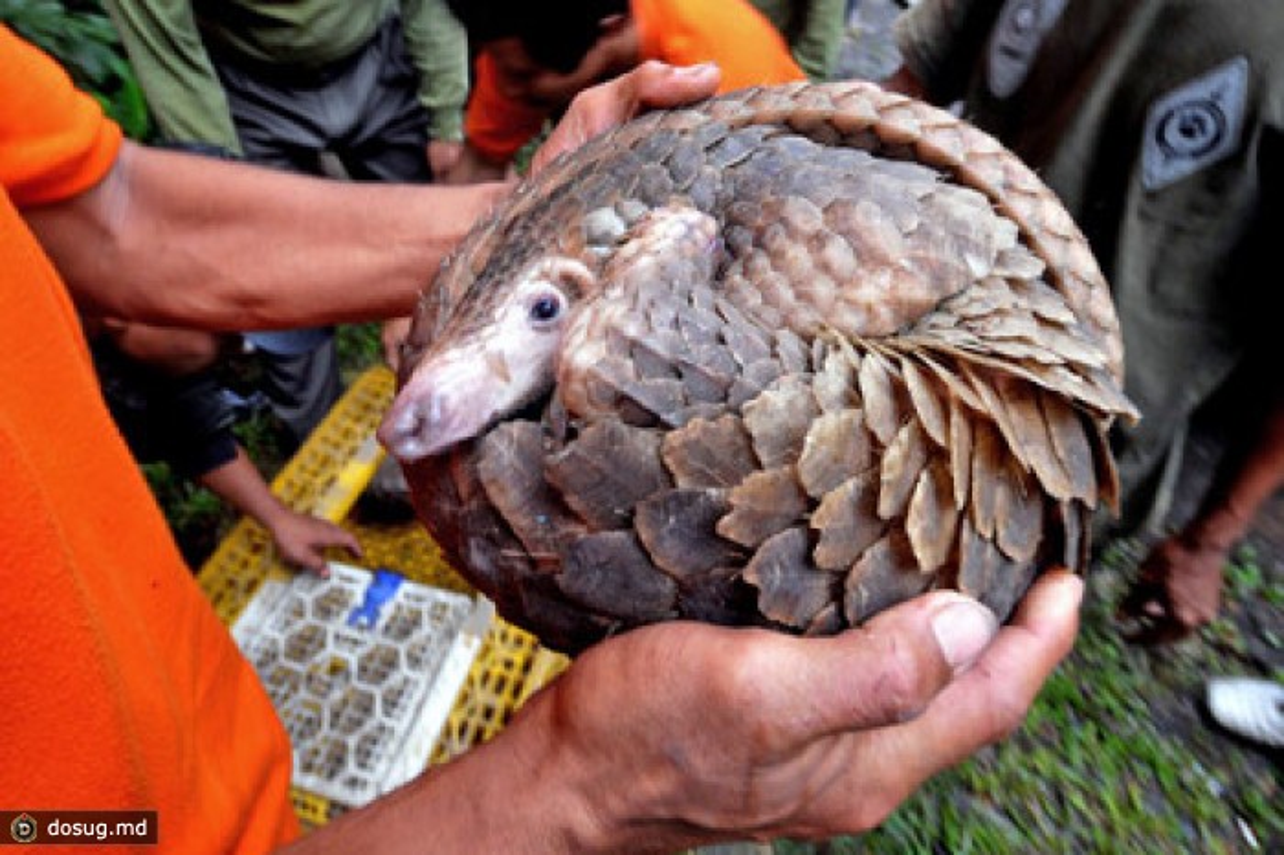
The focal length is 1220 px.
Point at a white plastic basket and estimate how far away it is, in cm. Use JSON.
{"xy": [360, 672], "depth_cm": 125.8}
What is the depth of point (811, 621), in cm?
72.5
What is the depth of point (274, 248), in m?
0.962
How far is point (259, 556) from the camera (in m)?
1.363
